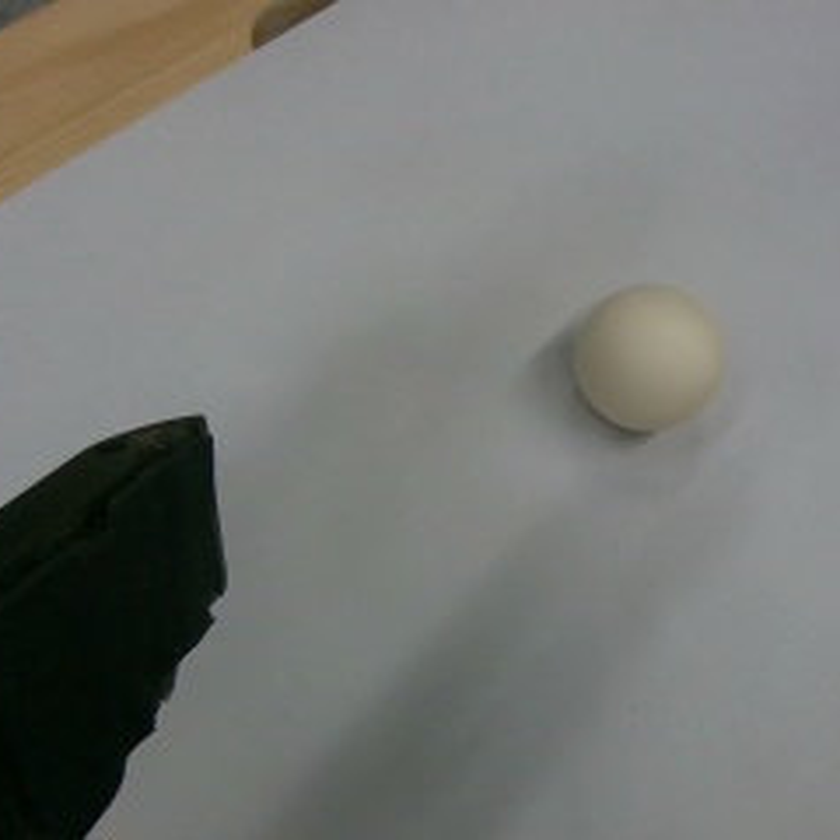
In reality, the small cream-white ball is 3.9 cm wide.
